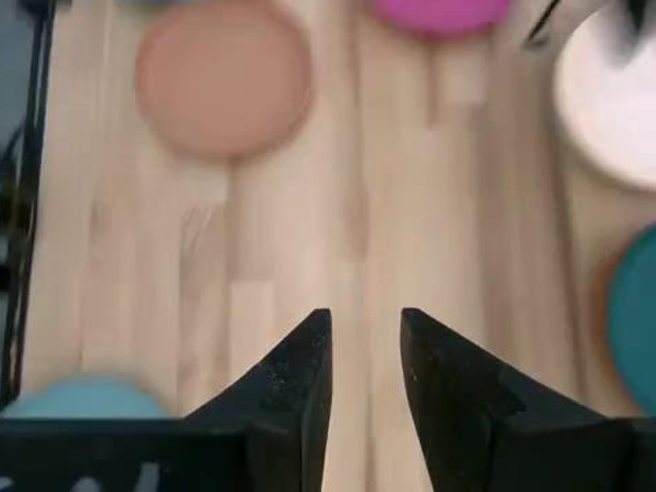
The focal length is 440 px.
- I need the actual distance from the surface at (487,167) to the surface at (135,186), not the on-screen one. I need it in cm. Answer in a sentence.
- The distance separating the surface at (487,167) and the surface at (135,186) is roughly 36.1 centimetres.
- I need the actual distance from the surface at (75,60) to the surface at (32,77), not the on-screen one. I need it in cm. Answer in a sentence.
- The distance separating the surface at (75,60) and the surface at (32,77) is roughly 4.8 centimetres.
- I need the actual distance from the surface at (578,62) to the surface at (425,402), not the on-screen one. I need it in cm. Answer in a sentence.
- The distance separating the surface at (578,62) and the surface at (425,402) is roughly 46.5 centimetres.
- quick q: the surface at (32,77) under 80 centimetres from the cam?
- Yes
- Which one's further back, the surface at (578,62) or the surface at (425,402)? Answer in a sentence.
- Comparing the surface at (578,62) with the surface at (425,402), the object at greater depth is the surface at (578,62).
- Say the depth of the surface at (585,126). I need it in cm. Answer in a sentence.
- Seen from the camera, the surface at (585,126) lies at a depth of 42.1 centimetres.
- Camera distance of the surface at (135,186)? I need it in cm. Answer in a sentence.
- The camera sees the surface at (135,186) at a depth of 45.3 centimetres.
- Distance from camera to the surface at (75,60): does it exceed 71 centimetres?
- No
